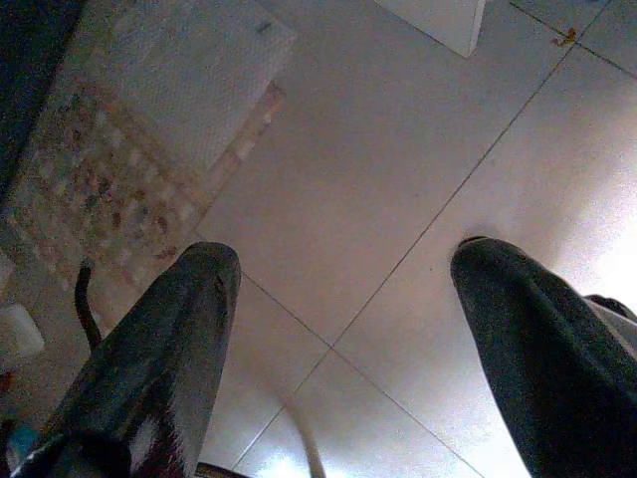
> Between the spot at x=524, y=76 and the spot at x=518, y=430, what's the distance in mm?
583
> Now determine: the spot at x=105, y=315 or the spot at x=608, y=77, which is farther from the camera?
spot at x=105, y=315
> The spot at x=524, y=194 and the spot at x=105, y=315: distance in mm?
796
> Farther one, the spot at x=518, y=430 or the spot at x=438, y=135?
spot at x=438, y=135
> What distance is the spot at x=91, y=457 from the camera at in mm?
65
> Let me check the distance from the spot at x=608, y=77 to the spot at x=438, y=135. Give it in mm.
219
